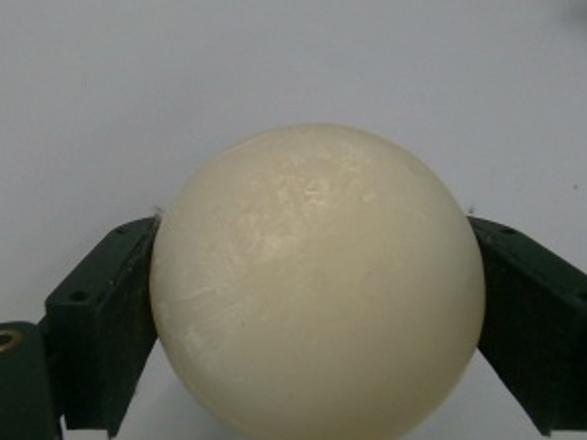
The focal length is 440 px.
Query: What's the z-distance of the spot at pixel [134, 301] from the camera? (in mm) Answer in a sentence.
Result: Measured from the camera, the spot at pixel [134, 301] is 78 mm away.
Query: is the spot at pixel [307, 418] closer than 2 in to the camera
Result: nope
